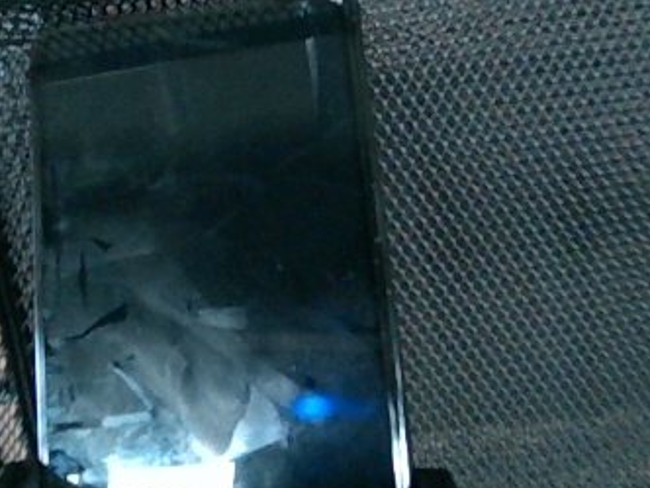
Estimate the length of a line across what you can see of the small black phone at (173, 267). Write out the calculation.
Actual span: about 7.0 cm
Opposite edges: (38, 280), (381, 249)
Span in the image = sqrt((381 - 38)^2 + (280 - 249)^2) = 344 px
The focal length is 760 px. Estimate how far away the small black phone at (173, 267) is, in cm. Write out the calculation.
Depth = focal length * actual span / span in the image = 760 * 7.0 / 344 = 15.5 cm
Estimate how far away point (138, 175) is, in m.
0.16
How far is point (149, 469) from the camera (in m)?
0.15
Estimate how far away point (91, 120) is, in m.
0.16
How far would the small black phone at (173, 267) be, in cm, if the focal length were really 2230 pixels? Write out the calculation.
Depth = focal length * actual span / span in the image = 2230 * 7.0 / 344 = 45.4 cm
